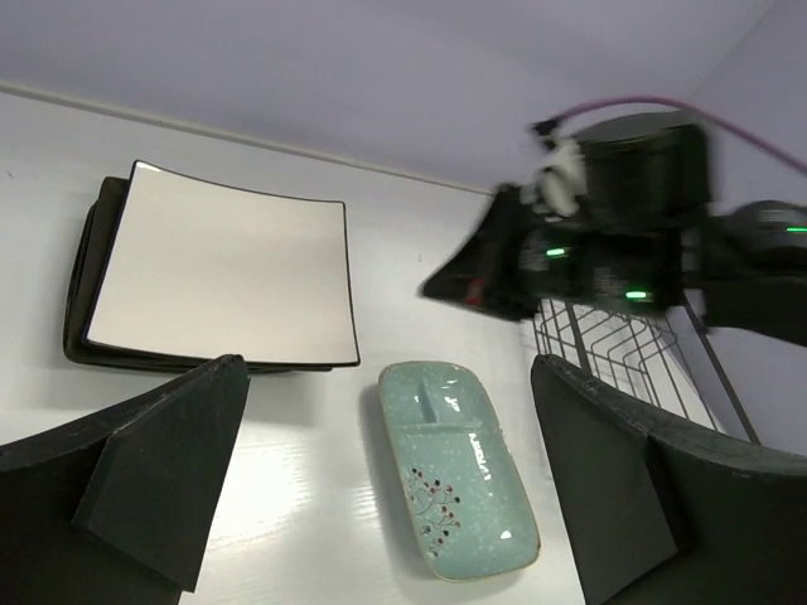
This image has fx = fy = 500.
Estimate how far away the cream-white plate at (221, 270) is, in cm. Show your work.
True span ≈ 20.6 cm
Opposite edges: (111, 251), (350, 299)
Apparent span = √((350 − 111)² + (299 − 251)²) = 244 px
Depth = focal length × true span ÷ apparent span = 500 × 20.6 ÷ 244 = 42.2 cm
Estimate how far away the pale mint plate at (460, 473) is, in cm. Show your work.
True span ≈ 21.5 cm
Opposite edges: (429, 361), (488, 576)
Apparent span = √((488 − 429)² + (576 − 361)²) = 223 px
Depth = focal length × true span ÷ apparent span = 500 × 21.5 ÷ 223 = 48.2 cm
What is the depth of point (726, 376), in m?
0.808
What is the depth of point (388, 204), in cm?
74.3
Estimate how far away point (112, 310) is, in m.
0.372
